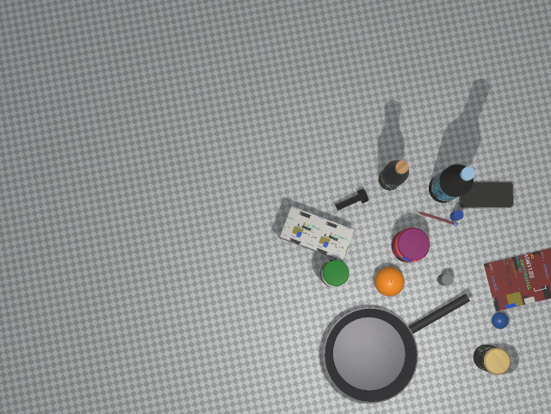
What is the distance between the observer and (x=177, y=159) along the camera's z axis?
2.224 metres

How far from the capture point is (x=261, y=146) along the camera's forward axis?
2225 millimetres

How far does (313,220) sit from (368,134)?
0.284m

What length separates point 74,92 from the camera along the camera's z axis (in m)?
2.242

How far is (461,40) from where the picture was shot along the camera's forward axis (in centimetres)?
224.9

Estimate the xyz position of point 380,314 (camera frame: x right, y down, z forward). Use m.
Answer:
(0.269, 0.275, 2.157)

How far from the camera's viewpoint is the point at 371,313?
85.03 inches

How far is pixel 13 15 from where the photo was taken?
7.425 feet

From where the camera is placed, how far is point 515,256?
2193mm

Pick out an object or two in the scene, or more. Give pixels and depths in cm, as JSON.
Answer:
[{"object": "can", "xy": [492, 359], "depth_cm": 204.9}]

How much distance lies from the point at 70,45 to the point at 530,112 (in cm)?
124.3

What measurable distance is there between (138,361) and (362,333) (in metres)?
0.585

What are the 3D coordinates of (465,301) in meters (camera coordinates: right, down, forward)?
(0.478, 0.237, 2.112)

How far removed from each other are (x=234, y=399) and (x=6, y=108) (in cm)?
97.8

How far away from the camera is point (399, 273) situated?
2.134 meters
